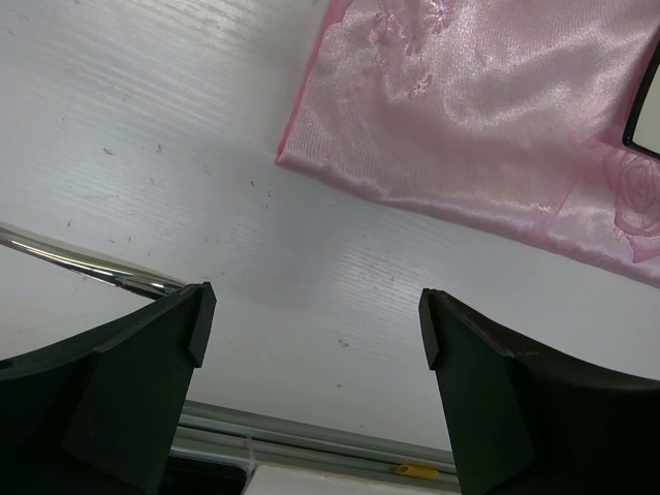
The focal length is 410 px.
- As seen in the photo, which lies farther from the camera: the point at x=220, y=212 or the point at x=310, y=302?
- The point at x=310, y=302.
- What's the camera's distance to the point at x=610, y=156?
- 24.4 cm.
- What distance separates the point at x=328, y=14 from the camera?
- 19.3 cm.
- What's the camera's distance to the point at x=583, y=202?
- 24.8 cm.
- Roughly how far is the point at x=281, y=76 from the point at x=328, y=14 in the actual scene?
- 3.7 cm.
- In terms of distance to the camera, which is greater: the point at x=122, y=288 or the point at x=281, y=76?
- The point at x=122, y=288.
